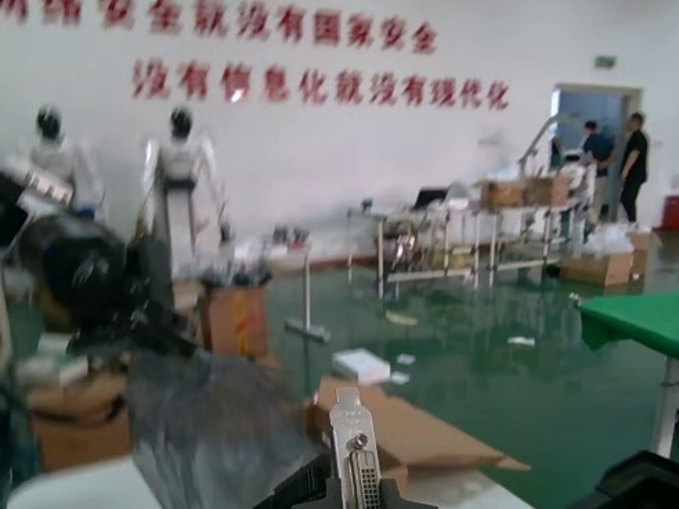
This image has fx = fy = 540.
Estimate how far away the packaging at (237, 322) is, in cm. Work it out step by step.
True size ≈ 25.7 cm
Endpoints: (201, 325), (265, 321)
Apparent size = √((265 − 201)² + (325 − 321)²) = 64 px
Distance = focal length × true size ÷ apparent size = 540 × 25.7 ÷ 64 = 216.8 cm
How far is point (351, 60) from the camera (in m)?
4.924
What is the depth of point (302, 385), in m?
2.817
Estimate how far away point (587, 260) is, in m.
4.544
